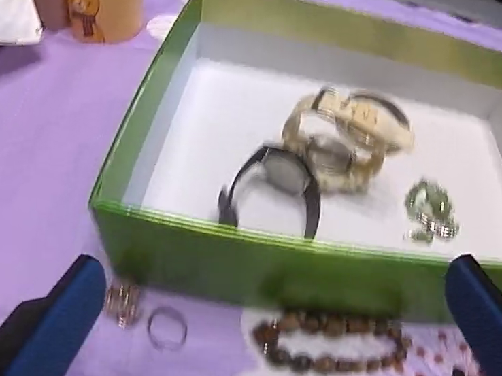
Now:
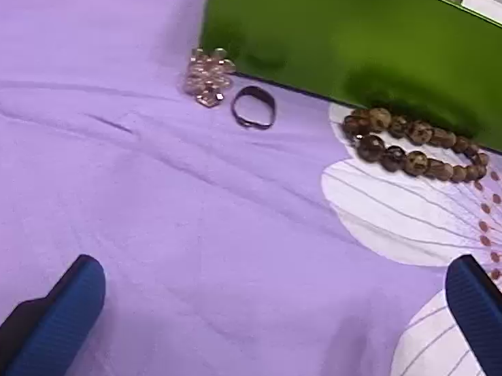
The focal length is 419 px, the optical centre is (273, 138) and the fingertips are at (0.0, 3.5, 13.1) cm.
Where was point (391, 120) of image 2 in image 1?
[304, 319]
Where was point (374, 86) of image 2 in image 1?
[287, 288]
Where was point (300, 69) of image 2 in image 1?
[212, 280]
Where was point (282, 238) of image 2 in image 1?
out of view
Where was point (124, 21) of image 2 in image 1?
[52, 236]
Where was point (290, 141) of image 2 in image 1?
[201, 358]
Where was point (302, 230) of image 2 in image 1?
out of view
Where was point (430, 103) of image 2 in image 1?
[348, 294]
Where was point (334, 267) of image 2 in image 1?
out of view
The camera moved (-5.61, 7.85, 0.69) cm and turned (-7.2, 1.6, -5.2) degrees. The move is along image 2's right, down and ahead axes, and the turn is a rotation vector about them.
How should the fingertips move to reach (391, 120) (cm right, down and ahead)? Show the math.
Same point in image 1: (304, 319)
Lens distortion: too large to triangulate
Estimated depth ≈ 19.9 cm
Right of the camera = (x - centre x) × depth / focal length = (391 - 273) × 19.9 / 419 = 5.6 cm
Down from the camera = (y - centre y) × depth / focal length = (120 - 138) × 19.9 / 419 = -0.9 cm
From the fingertips = (right, down, depth) - fingertips = (5.6, -0.9, 19.9) - (0.0, 3.5, 13.1) = (5.6, -4.4, 6.8) cm
Is that point where the fingertips would close? no
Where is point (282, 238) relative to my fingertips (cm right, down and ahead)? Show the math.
Same point in image 1: out of view, so can't triangulate
Estimated depth ≈ 15.5 cm
Right of the camera = (x - centre x) × depth / focal length = (282 - 273) × 15.5 / 419 = 0.3 cm
Down from the camera = (y - centre y) × depth / focal length = (238 - 138) × 15.5 / 419 = 3.7 cm
From the fingertips = (right, down, depth) - fingertips = (0.3, 3.7, 15.5) - (0.0, 3.5, 13.1) = (0.3, 0.2, 2.4) cm
Is that point where the fingertips would close? no
